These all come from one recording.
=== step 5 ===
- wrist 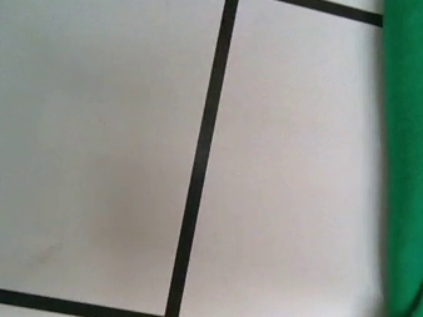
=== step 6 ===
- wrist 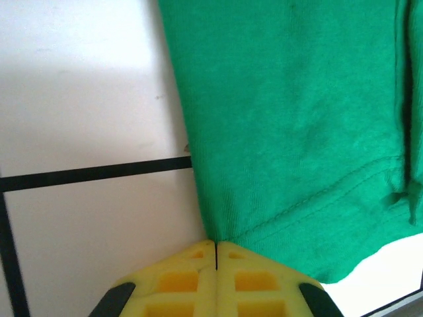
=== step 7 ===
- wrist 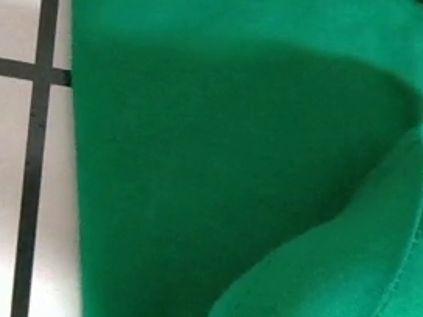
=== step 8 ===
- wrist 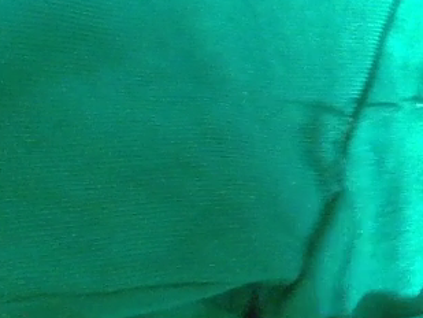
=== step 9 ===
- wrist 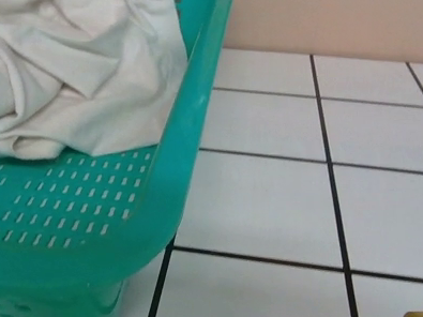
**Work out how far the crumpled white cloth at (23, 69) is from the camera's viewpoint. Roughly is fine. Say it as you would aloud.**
Two hundred fifty-six millimetres

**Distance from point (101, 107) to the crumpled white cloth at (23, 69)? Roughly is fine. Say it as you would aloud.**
Fifty-four millimetres

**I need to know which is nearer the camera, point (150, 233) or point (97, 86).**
Point (150, 233)

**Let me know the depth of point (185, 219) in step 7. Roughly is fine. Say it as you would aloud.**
One hundred fifty-one millimetres

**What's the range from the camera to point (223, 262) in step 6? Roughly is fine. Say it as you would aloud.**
Seventy-four millimetres

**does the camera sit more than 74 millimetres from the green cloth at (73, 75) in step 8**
Yes

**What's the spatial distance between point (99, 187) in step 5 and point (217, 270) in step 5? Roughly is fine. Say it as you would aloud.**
Forty millimetres

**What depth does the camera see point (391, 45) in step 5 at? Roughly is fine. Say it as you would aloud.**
One hundred forty-nine millimetres

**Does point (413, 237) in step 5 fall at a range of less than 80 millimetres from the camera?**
No

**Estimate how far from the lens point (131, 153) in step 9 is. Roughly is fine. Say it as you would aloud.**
Two hundred ninety-six millimetres

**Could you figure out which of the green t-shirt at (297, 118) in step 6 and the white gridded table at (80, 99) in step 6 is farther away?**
The green t-shirt

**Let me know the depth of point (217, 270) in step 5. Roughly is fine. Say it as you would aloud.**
One hundred thirty-seven millimetres

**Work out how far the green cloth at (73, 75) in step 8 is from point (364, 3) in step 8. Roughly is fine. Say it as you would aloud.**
Seventy-one millimetres

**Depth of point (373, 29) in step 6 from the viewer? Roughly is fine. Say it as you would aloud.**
One hundred five millimetres

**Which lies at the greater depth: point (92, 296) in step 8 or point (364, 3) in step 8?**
Point (364, 3) in step 8

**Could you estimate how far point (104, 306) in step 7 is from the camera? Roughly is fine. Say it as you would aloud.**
One hundred forty-five millimetres

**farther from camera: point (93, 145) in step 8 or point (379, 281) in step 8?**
Point (379, 281) in step 8

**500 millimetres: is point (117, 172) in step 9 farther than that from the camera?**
No

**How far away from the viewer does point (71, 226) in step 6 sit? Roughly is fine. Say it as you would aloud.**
Seventy-six millimetres

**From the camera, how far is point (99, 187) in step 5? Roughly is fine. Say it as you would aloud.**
One hundred thirty-seven millimetres

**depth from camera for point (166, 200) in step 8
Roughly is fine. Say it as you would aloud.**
One hundred six millimetres

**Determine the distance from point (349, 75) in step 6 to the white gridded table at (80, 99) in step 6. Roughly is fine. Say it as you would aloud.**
One hundred millimetres

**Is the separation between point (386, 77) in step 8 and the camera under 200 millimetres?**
Yes

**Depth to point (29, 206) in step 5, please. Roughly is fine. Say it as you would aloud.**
One hundred thirty-four millimetres

